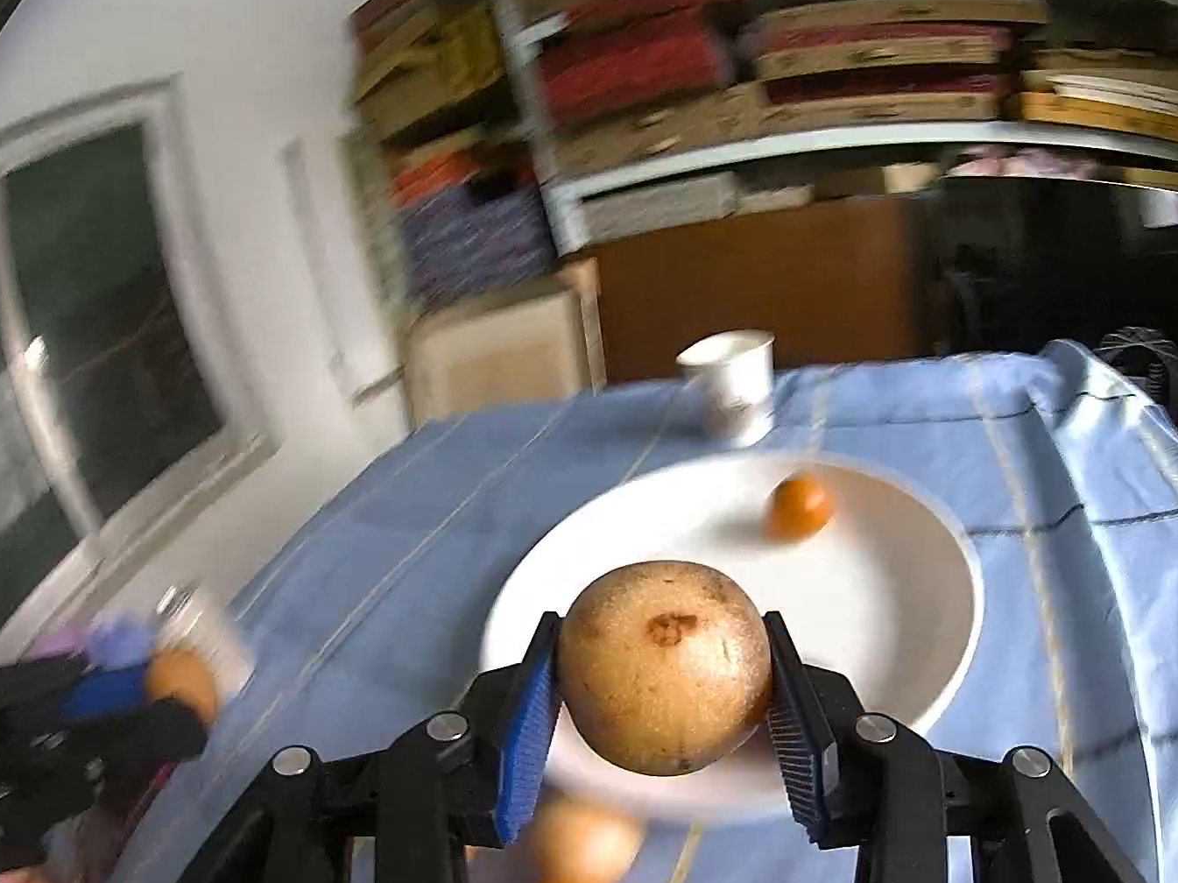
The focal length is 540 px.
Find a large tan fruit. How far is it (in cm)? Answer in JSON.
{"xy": [662, 645], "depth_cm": 9.6}
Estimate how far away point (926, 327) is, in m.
1.11
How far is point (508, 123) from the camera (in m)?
1.42
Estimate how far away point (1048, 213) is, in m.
0.80
